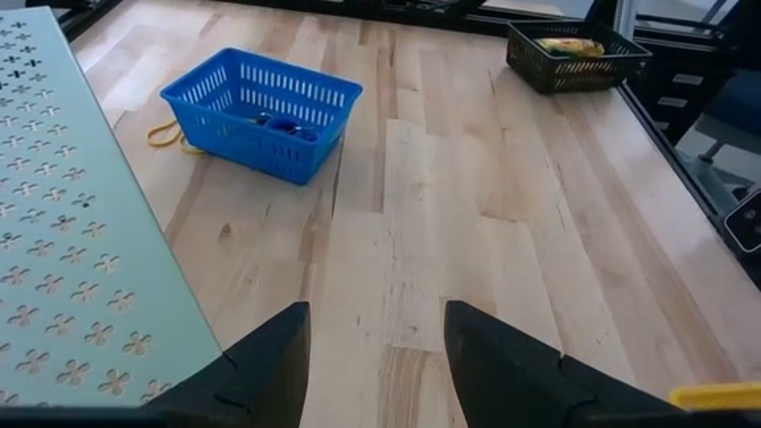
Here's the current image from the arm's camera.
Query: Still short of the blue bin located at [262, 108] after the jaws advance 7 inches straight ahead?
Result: yes
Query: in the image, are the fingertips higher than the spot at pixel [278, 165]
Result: No.
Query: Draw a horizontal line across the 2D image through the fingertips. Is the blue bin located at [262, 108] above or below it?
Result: The blue bin located at [262, 108] appears above the fingertips in the 2D image.
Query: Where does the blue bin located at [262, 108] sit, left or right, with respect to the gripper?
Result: To line up with the blue bin located at [262, 108], the gripper must shift left.
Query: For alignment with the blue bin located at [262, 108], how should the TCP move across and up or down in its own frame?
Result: The in-plane displacement from the gripper axis to the blue bin located at [262, 108] amounts to 3.8 inches to the left and 1.3 inches up.
